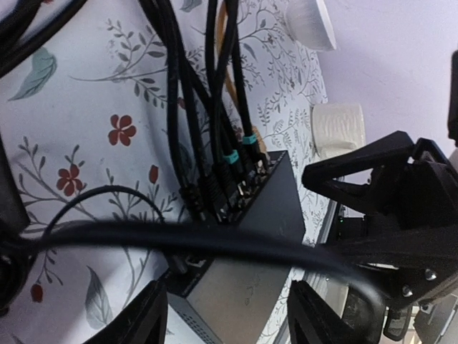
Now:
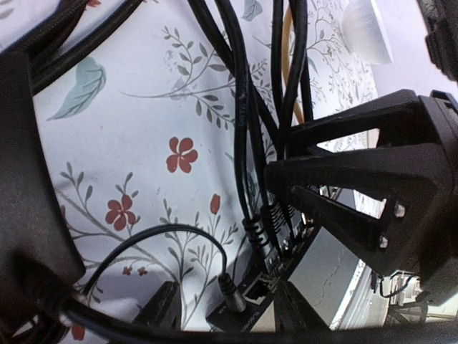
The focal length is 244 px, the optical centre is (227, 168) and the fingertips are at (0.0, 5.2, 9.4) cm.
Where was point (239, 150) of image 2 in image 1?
[171, 124]
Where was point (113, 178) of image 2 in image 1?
[62, 150]
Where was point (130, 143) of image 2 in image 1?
[77, 120]
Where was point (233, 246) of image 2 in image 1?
[173, 213]
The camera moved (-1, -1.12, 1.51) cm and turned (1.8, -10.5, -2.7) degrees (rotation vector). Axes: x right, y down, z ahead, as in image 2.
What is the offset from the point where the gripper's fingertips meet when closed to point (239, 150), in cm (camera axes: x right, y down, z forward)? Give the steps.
Same point in image 1: (171, 124)
Lens distortion: too large to triangulate
Depth ≈ 10.4 cm
Right of the camera = (x - centre x) * depth / focal length = (239 - 227) * 10.4 / 244 = 0.5 cm
Down from the camera = (y - centre y) * depth / focal length = (150 - 168) * 10.4 / 244 = -0.8 cm
From the fingertips = (right, down, depth) - fingertips = (0.5, -0.8, 10.4) - (0.0, 5.2, 9.4) = (0.5, -6.0, 1.0) cm
Between the fingers? no
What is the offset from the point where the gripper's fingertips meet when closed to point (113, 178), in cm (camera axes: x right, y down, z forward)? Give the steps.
Same point in image 1: (62, 150)
Lens distortion: too large to triangulate
Depth ≈ 8.2 cm
Right of the camera ≈ -4.1 cm
Down from the camera ≈ 0.4 cm
From the fingertips = (right, down, depth) - fingertips = (-4.1, 0.4, 8.2) - (0.0, 5.2, 9.4) = (-4.1, -4.8, -1.2) cm
Between the fingers? no
